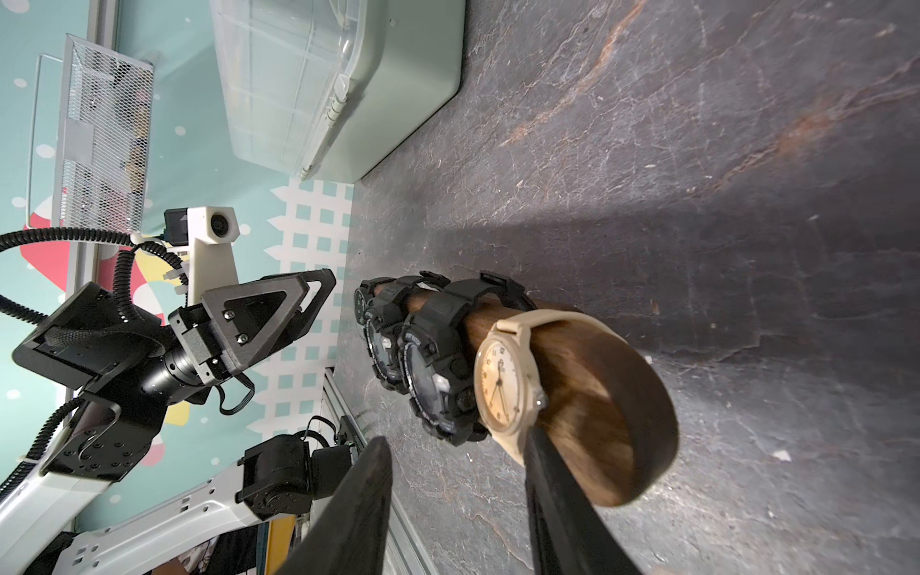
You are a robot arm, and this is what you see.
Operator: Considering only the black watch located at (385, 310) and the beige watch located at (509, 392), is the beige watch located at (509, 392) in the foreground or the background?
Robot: the foreground
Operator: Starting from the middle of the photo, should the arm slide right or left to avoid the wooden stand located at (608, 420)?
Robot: left
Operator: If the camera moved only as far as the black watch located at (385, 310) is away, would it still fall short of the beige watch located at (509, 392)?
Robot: no
